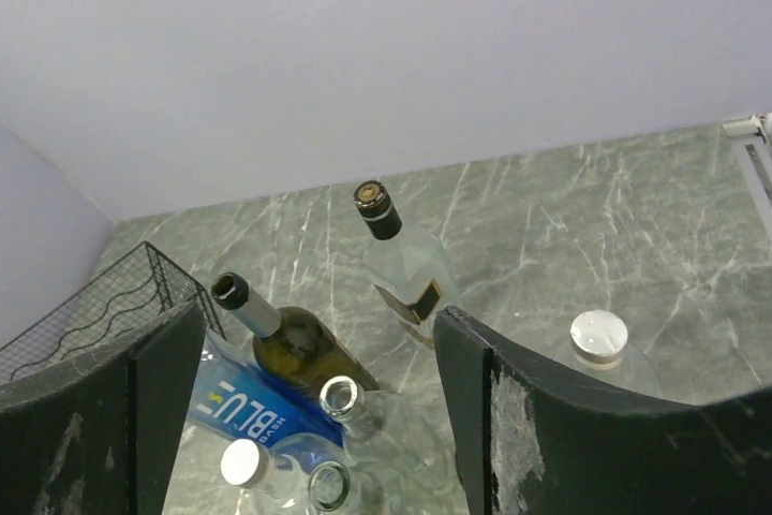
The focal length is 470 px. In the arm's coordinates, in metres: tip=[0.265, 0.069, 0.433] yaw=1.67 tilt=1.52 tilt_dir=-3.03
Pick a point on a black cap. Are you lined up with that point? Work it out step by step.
Black cap: pixel (228, 287)
Going straight down, the gripper lands at: (492, 513)
Gap right in the image ~ -0.148 m
Gap up in the image ~ 0.135 m
Image right, in the arm's axes = (cos(yaw), sin(yaw)) = (cos(1.67), sin(1.67)) = (-0.099, 0.995)
Image up, in the arm's axes = (-sin(yaw), cos(yaw)) = (-0.995, -0.099)
Move = gap right * image right + gap up * image up = -0.148 * (-0.099, 0.995) + 0.135 * (-0.995, -0.099) = (-0.120, -0.161) m
Target = tip + move = (0.265, 0.069) + (-0.120, -0.161) = (0.145, -0.092) m
Distance to move = sqrt((-0.120)**2 + (-0.161)**2) = 0.201 m
Lined up (within 0.02 m)? 0.201 >= 0.02, so no
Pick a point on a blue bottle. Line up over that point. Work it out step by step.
Blue bottle: pixel (238, 407)
Going straight down, the gripper lands at: (492, 513)
Gap right in the image ~ -0.179 m
Gap up in the image ~ 0.066 m
Image right, in the arm's axes = (cos(yaw), sin(yaw)) = (cos(1.67), sin(1.67)) = (-0.099, 0.995)
Image up, in the arm's axes = (-sin(yaw), cos(yaw)) = (-0.995, -0.099)
Move = gap right * image right + gap up * image up = -0.179 * (-0.099, 0.995) + 0.066 * (-0.995, -0.099) = (-0.048, -0.185) m
Target = tip + move = (0.265, 0.069) + (-0.048, -0.185) = (0.217, -0.116) m
Distance to move = sqrt((-0.048)**2 + (-0.185)**2) = 0.191 m
Already lined up (within 0.02 m)? 0.191 >= 0.02, so no
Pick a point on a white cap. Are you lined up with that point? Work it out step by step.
White cap: pixel (247, 464)
Going straight down, the gripper lands at: (492, 513)
Gap right in the image ~ -0.147 m
Gap up in the image ~ 0.011 m
Image right, in the arm's axes = (cos(yaw), sin(yaw)) = (cos(1.67), sin(1.67)) = (-0.099, 0.995)
Image up, in the arm's axes = (-sin(yaw), cos(yaw)) = (-0.995, -0.099)
Move = gap right * image right + gap up * image up = -0.147 * (-0.099, 0.995) + 0.011 * (-0.995, -0.099) = (0.004, -0.147) m
Target = tip + move = (0.265, 0.069) + (0.004, -0.147) = (0.269, -0.078) m
Distance to move = sqrt(0.004**2 + (-0.147)**2) = 0.147 m
Lined up (within 0.02 m)? 0.147 >= 0.02, so no
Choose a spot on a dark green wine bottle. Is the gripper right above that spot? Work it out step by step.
Dark green wine bottle: pixel (300, 354)
Going straight down, the gripper lands at: (492, 513)
Gap right in the image ~ -0.126 m
Gap up in the image ~ 0.113 m
Image right, in the arm's axes = (cos(yaw), sin(yaw)) = (cos(1.67), sin(1.67)) = (-0.099, 0.995)
Image up, in the arm's axes = (-sin(yaw), cos(yaw)) = (-0.995, -0.099)
Move = gap right * image right + gap up * image up = -0.126 * (-0.099, 0.995) + 0.113 * (-0.995, -0.099) = (-0.100, -0.137) m
Target = tip + move = (0.265, 0.069) + (-0.100, -0.137) = (0.165, -0.068) m
Distance to move = sqrt((-0.100)**2 + (-0.137)**2) = 0.170 m
Lined up (within 0.02 m)? 0.170 >= 0.02, so no
